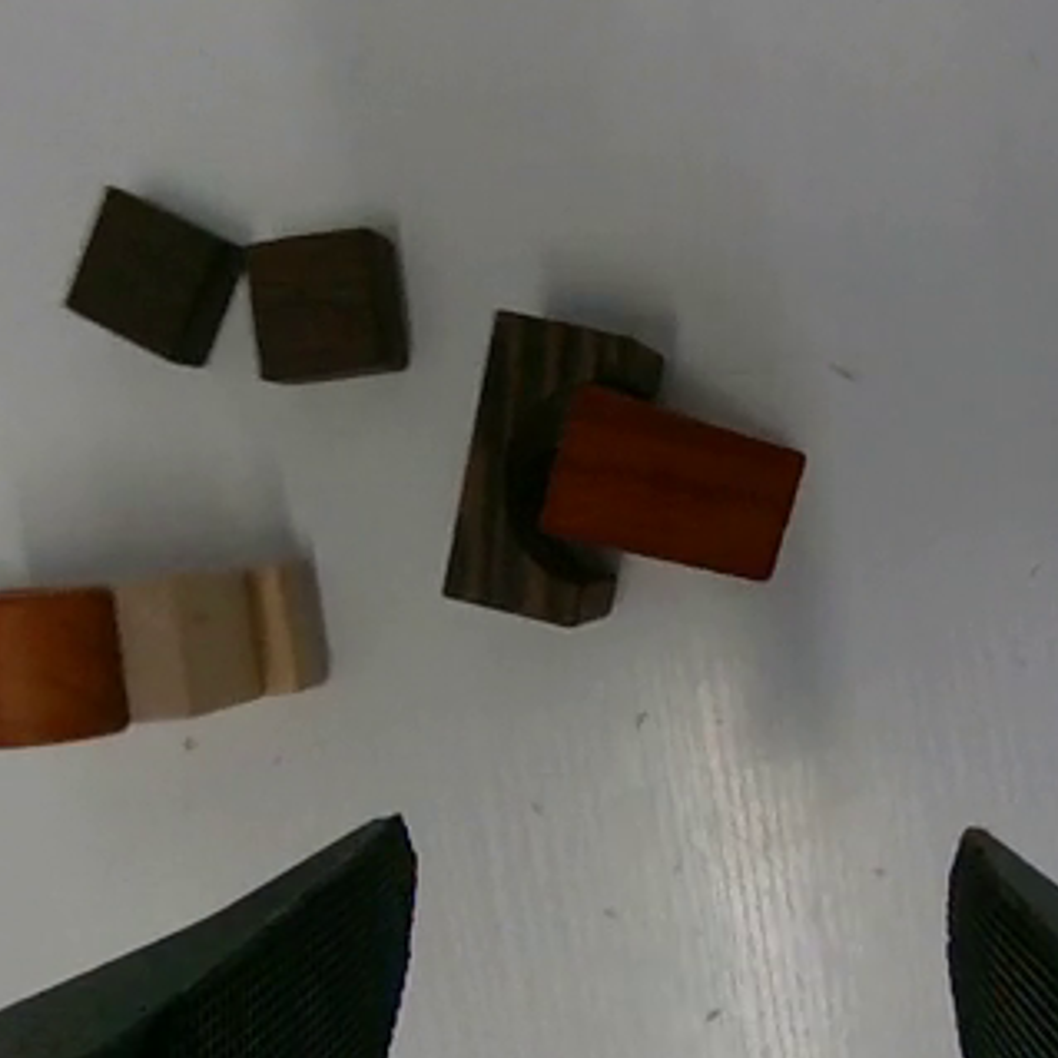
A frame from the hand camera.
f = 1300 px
The reddish-brown block seen at (x=658, y=485) is the destination. Which way should the dark brown block seen at (x=157, y=276) be pushed: left or right?
[A] right
[B] left
=> [A] right
Is the measured width of the dark brown block seen at (x=157, y=276) below 6 cm?
[A] Yes
[B] No
=> [A] Yes
From what you can see, is the reddish-brown block seen at (x=658, y=485) narrow enough to fit between fingers opened to 4 cm?
[A] Yes
[B] No
=> [A] Yes
To reach the dark brown block seen at (x=157, y=276), which vertical direction in the picture must the reddish-brown block seen at (x=658, y=485) travel?
[A] up
[B] down
=> [A] up
